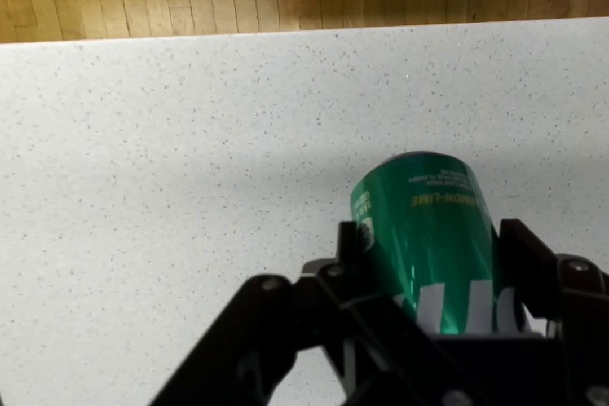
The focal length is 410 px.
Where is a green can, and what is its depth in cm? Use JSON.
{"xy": [422, 217], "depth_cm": 14.4}
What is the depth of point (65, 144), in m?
0.361
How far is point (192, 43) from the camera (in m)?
0.343
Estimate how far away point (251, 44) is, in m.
0.347
